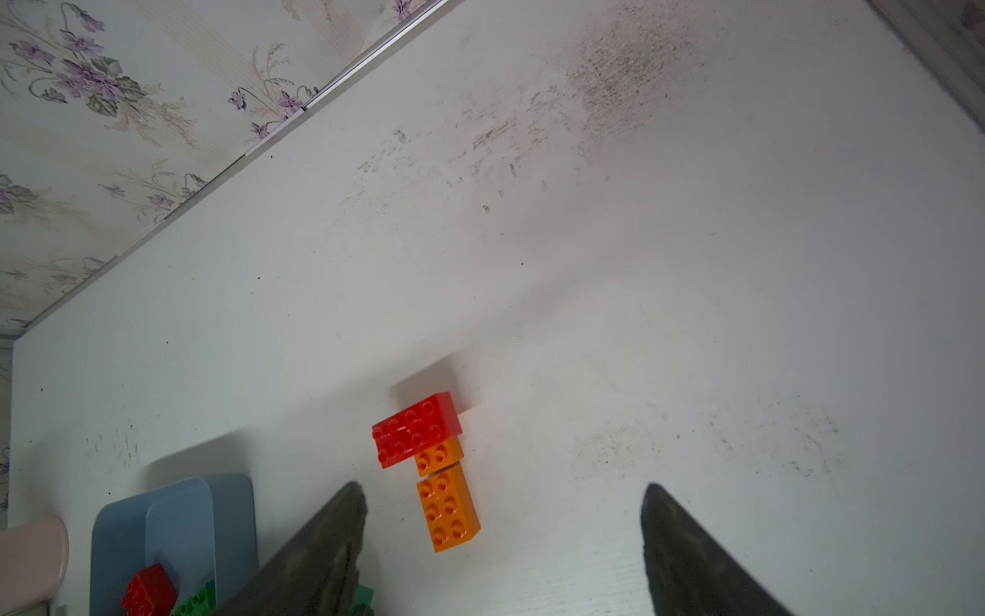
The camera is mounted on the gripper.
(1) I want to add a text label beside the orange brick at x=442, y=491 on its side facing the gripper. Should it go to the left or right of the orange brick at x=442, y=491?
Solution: Right
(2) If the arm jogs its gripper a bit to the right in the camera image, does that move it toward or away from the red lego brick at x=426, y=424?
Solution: Away from
